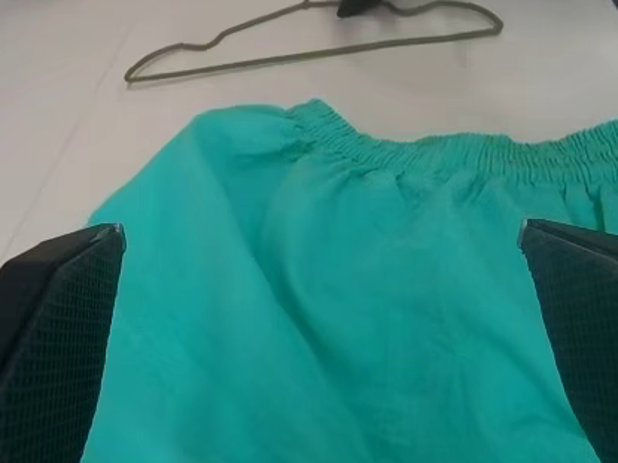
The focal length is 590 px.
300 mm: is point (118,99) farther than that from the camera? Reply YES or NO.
YES
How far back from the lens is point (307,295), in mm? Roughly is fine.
243 mm
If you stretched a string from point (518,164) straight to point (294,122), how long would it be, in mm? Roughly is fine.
117 mm
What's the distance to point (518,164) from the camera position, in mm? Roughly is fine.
276 mm
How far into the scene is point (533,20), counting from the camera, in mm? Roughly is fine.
388 mm
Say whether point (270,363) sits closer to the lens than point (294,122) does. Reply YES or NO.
YES
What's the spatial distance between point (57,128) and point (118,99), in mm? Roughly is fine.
53 mm
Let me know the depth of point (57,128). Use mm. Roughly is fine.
448 mm
